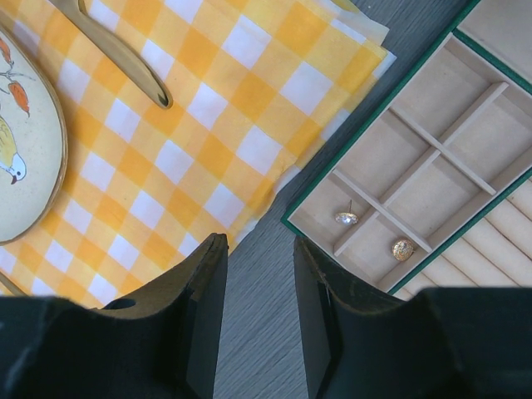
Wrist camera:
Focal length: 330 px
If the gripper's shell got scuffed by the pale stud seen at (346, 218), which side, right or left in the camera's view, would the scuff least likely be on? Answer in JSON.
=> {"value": "left"}
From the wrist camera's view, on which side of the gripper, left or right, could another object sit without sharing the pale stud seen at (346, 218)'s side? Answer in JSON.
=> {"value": "left"}
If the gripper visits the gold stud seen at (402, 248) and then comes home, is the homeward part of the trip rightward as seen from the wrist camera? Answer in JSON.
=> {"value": "no"}
